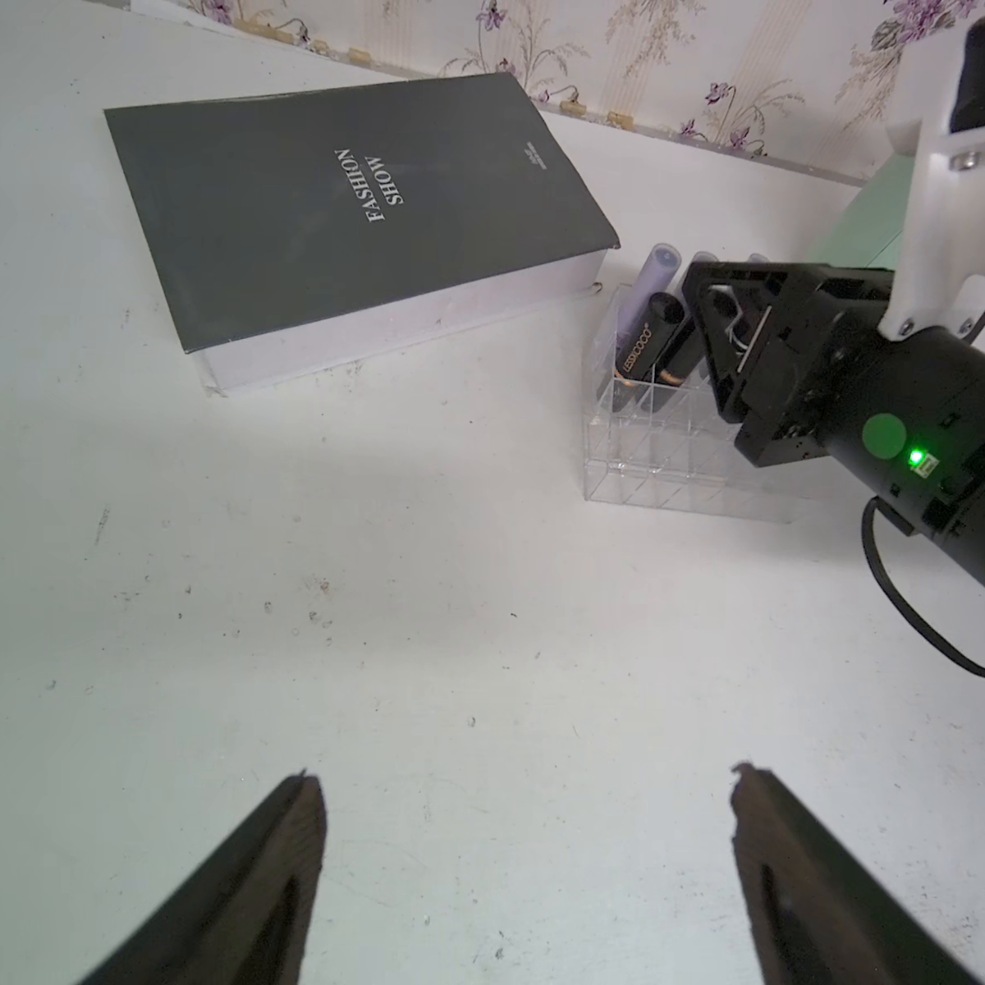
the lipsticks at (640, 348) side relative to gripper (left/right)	right
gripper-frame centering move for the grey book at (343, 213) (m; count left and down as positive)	(+0.11, -0.08)
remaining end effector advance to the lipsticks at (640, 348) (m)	0.23
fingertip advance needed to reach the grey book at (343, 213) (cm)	30
